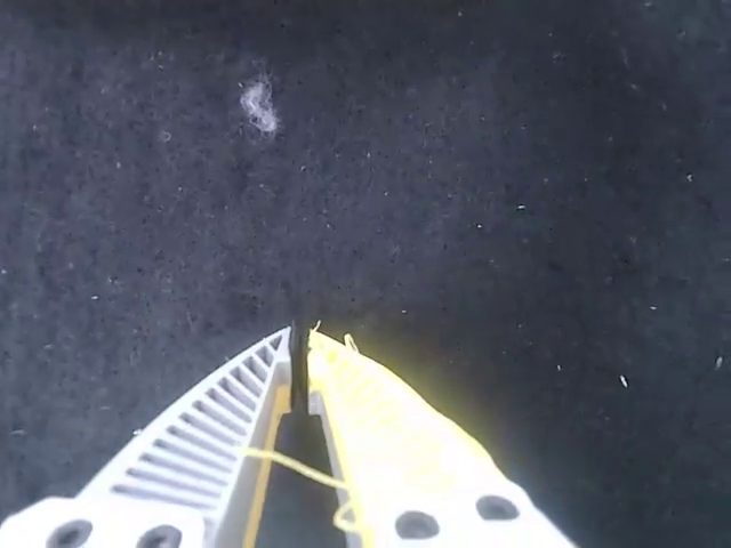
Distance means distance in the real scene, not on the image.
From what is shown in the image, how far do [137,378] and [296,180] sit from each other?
6.9 cm

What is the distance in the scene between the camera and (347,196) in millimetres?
148

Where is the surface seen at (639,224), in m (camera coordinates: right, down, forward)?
(0.081, -0.015, 0.153)

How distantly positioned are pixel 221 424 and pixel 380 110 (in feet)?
0.329

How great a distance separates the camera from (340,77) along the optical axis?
5.99 inches

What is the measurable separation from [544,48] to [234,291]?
4.63 inches

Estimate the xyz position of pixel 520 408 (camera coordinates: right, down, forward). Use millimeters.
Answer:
(43, 37, 144)

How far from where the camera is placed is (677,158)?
15.7 cm

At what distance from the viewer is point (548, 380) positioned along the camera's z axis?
145mm

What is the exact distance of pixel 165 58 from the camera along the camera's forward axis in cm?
14.9

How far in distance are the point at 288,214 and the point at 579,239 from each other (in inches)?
3.34

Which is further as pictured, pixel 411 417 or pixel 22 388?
pixel 22 388

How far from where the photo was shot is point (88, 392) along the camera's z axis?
13.8cm

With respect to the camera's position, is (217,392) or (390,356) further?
(390,356)

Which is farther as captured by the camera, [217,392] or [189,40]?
[189,40]

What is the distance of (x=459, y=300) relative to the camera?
5.77 inches

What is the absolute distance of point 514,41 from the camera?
6.19 inches

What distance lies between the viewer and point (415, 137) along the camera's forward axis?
152 mm

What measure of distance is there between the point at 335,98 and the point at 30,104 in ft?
0.277

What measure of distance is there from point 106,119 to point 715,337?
18.5cm

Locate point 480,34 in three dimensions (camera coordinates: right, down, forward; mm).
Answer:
(35, -73, 157)
